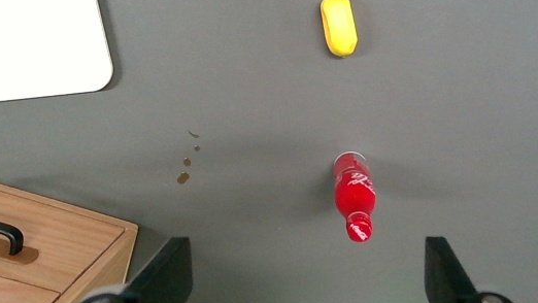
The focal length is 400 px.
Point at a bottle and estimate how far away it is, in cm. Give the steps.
Pixel: (355, 190)
Edges: (335, 197), (374, 196)
Apparent size = √((374 − 335)² + (197 − 196)²) = 39 px
Actual size ≈ 4.9 cm
Distance from the camera = focal length × actual size ÷ apparent size = 400 × 4.9 ÷ 39 = 50.3 cm
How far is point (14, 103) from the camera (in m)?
0.582
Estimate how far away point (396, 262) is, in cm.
65.8
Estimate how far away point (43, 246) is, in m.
0.518
